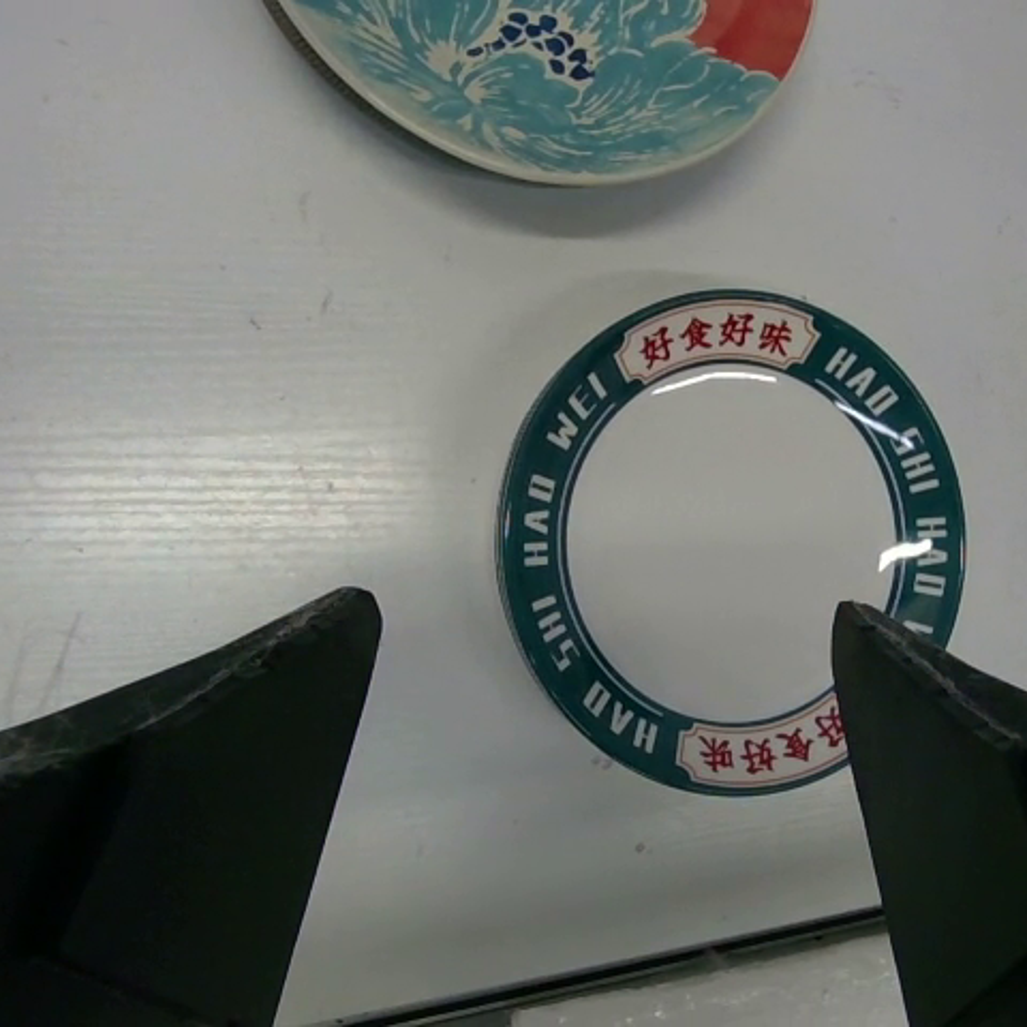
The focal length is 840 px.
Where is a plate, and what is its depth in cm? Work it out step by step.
Location: (730, 469)
Edges: (570, 723), (883, 351)
Apparent span = sqrt((883 - 570)**2 + (723 - 351)**2) = 486 px
Actual span ~ 19.8 cm
Distance from the camera = focal length * actual span / apparent span = 840 * 19.8 / 486 = 34.2 cm
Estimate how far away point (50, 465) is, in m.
0.286
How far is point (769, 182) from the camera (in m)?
0.375
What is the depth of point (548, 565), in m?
0.316
